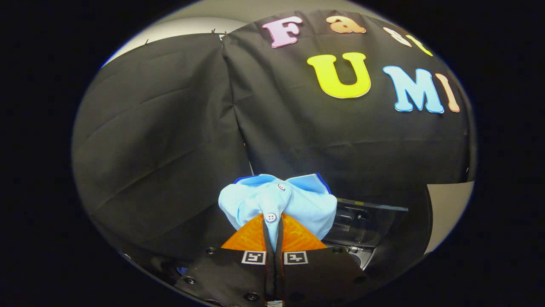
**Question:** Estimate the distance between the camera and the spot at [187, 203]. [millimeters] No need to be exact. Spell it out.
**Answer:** five hundred ninety-seven millimetres

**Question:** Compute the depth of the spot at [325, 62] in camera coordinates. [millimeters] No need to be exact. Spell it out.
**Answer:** five hundred thirty-five millimetres

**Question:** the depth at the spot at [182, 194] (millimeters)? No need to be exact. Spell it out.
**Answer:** five hundred seventy-eight millimetres

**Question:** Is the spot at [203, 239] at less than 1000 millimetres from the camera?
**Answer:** yes

